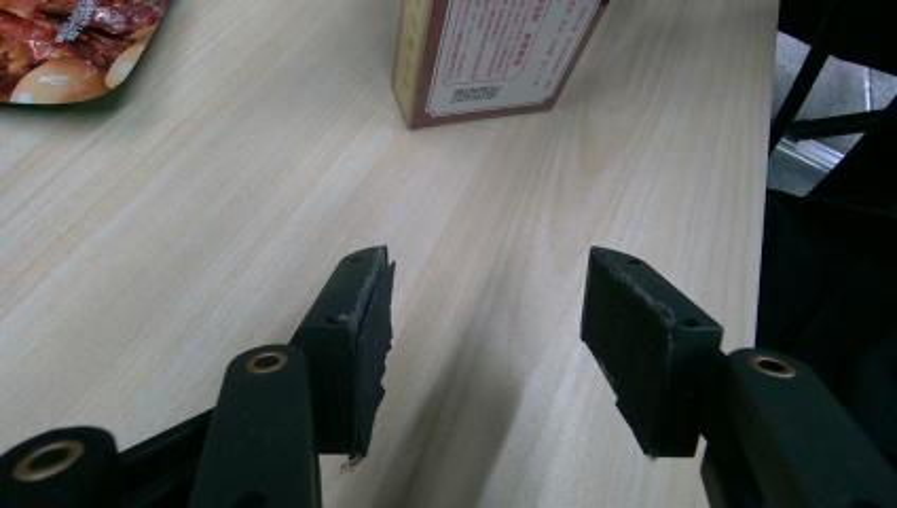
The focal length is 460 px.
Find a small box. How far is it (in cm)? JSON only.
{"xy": [487, 51], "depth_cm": 13.8}
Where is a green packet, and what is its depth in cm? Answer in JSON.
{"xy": [72, 41], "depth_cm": 13.7}
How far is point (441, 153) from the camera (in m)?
0.155
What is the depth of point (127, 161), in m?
0.131
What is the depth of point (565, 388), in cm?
12.6
